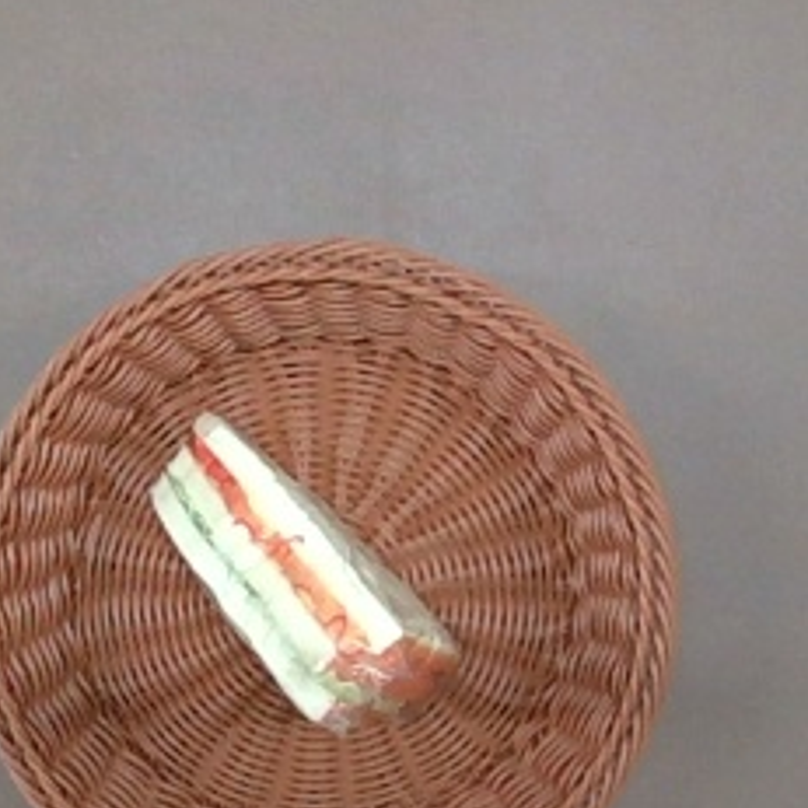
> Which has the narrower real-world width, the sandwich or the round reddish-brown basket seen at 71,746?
The sandwich.
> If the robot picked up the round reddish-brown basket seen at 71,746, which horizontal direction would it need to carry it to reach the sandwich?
Right.
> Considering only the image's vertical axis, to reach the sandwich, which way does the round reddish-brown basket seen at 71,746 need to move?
Up.
